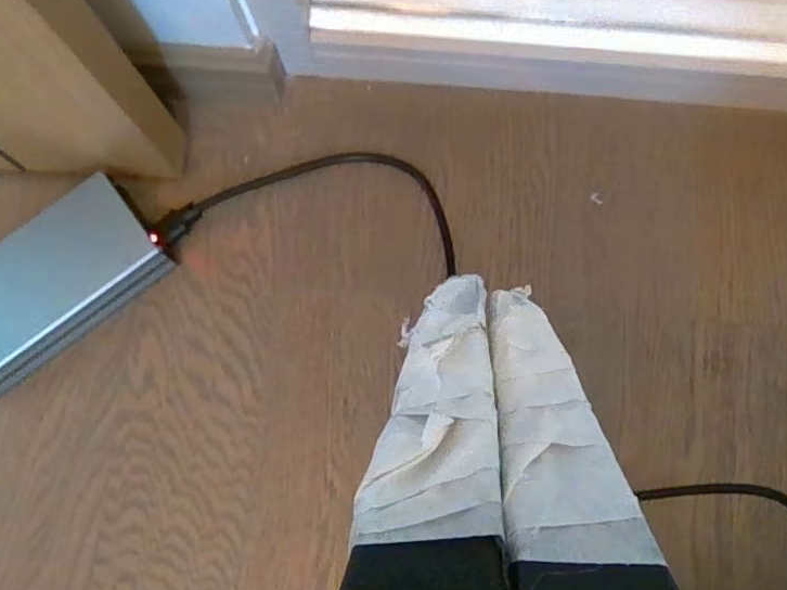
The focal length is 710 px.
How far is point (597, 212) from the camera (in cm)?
71.3
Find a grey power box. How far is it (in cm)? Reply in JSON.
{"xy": [18, 304], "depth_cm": 64.7}
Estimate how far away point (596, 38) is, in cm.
67.0
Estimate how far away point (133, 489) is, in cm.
66.9
